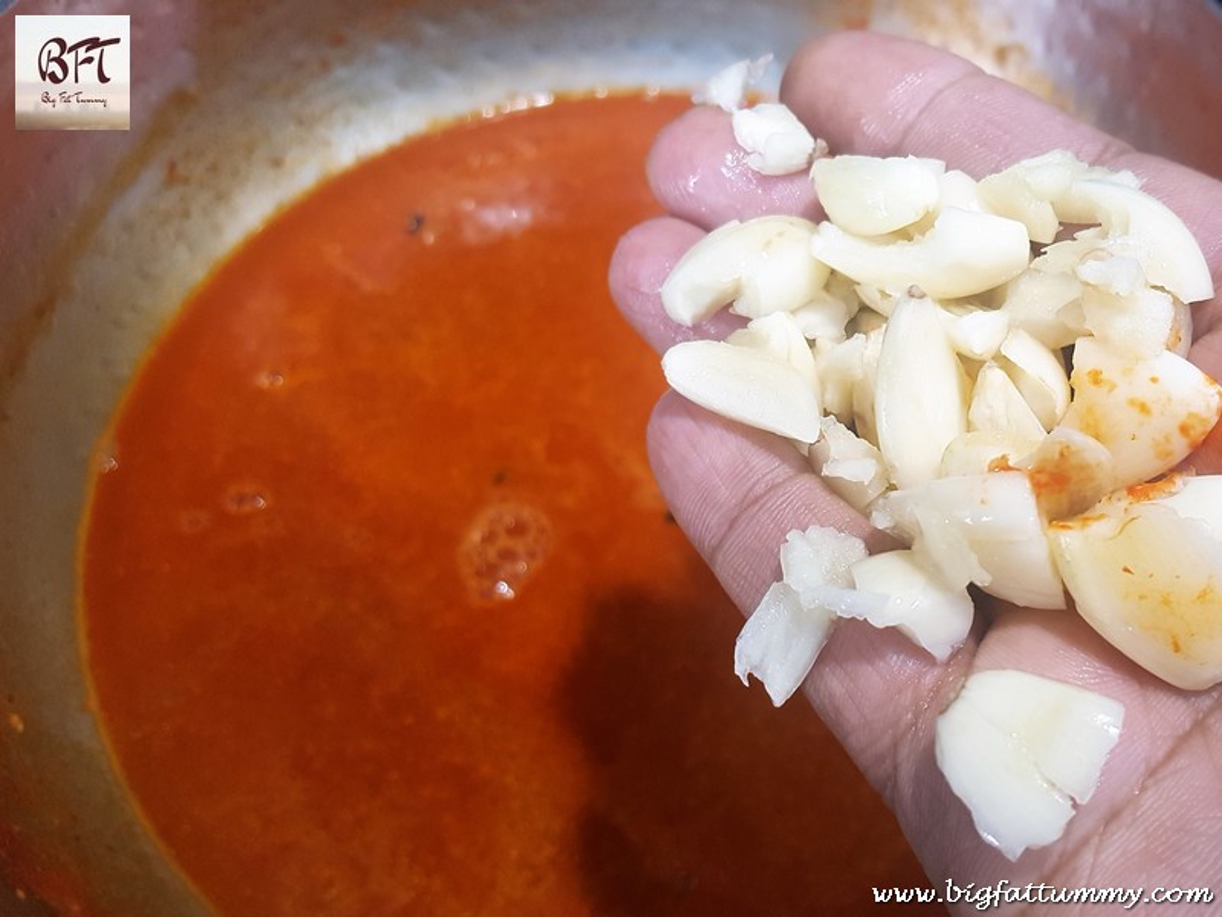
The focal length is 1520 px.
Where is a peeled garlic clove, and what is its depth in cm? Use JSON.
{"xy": [932, 255], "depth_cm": 18.4}
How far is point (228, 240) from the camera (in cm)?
26.3
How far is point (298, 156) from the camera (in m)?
0.272
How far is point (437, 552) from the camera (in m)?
0.225
